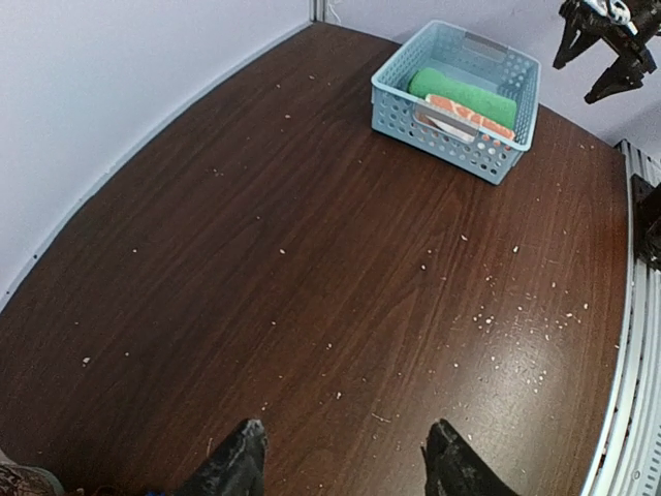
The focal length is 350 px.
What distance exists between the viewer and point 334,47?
1.922 feet

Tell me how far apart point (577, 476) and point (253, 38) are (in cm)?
82.1

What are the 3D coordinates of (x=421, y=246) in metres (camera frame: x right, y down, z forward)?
(0.092, -0.013, 0.378)

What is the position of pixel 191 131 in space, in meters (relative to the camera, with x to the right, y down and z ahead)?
(-0.217, -0.186, 0.457)

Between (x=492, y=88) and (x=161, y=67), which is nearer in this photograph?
(x=161, y=67)

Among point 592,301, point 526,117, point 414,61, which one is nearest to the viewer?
point 592,301

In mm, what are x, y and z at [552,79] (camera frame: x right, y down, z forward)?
(407, -343, 518)

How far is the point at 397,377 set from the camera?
309mm

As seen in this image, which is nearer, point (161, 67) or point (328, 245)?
point (328, 245)

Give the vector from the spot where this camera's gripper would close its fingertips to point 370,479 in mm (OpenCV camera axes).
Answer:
(26, 142, 170)

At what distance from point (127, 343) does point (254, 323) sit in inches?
5.56

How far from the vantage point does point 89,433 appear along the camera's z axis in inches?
10.22

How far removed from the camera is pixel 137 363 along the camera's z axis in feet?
0.986

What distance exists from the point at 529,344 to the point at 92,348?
0.470m

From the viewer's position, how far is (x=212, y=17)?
1.466 ft

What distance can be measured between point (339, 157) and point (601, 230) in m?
0.393

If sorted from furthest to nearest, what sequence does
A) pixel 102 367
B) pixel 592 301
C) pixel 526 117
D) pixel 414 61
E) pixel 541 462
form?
pixel 414 61 → pixel 526 117 → pixel 592 301 → pixel 102 367 → pixel 541 462

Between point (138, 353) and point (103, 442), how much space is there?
103mm

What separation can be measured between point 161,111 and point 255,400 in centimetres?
45.0

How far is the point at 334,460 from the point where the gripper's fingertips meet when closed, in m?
0.217

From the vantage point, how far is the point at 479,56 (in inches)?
20.89

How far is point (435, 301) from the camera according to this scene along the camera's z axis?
13.67 inches

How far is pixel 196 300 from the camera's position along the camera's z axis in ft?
1.105

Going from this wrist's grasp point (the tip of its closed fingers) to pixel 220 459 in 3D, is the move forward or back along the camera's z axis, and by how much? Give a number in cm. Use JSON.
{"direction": "back", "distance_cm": 2.3}

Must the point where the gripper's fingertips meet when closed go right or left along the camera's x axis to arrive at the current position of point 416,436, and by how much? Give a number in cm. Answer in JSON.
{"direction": "right", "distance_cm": 6.9}

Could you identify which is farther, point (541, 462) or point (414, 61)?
point (414, 61)

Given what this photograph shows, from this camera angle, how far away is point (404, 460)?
272 mm
